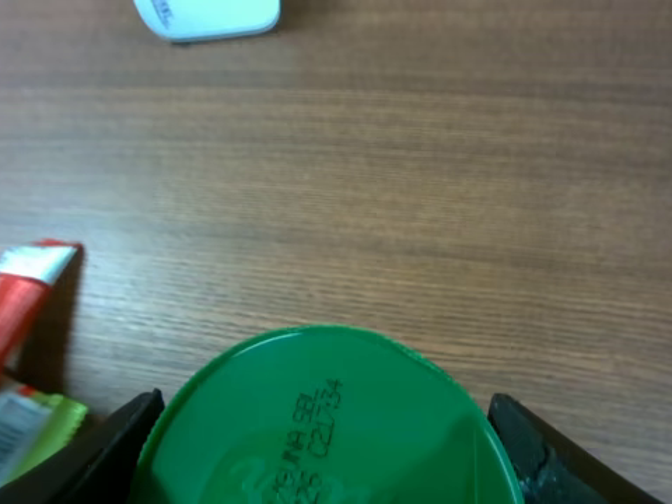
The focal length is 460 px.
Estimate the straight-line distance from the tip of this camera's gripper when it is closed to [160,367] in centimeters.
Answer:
14.4

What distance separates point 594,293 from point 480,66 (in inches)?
5.60

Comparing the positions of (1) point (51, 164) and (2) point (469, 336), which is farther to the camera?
(1) point (51, 164)

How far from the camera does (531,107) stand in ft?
0.815

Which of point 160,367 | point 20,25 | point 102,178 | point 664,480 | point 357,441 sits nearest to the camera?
point 357,441

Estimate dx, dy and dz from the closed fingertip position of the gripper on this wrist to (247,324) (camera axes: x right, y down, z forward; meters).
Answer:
(-0.040, 0.000, 0.121)

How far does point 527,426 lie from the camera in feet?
0.254

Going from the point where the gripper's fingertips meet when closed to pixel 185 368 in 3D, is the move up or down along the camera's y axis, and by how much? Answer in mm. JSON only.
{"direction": "down", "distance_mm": 20}

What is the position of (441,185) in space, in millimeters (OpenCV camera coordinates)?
(54, -34, 235)

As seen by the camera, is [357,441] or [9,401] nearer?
[357,441]

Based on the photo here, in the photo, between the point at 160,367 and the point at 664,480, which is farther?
the point at 160,367

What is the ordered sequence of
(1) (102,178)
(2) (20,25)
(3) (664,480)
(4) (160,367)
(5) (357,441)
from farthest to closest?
(2) (20,25) → (1) (102,178) → (4) (160,367) → (3) (664,480) → (5) (357,441)

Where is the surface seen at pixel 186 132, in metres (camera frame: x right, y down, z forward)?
(-0.088, -0.071, 0.266)

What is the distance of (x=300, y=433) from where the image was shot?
0.261 ft

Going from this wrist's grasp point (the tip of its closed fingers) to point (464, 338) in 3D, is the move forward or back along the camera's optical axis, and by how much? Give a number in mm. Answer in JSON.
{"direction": "forward", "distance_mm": 109}

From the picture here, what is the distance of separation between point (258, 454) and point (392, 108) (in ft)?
0.717

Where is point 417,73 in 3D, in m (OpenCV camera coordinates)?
(0.048, -0.105, 0.266)

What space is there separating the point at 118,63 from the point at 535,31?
263mm

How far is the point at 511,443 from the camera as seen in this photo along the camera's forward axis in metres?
0.081

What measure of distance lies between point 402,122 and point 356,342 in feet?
0.623

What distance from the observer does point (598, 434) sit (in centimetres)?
18.4

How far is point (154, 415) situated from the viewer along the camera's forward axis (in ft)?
0.281

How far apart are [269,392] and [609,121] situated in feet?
0.792

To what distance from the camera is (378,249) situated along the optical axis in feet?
0.736

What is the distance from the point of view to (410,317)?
8.27 inches

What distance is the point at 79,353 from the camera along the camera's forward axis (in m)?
0.218

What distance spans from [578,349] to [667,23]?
0.670 ft
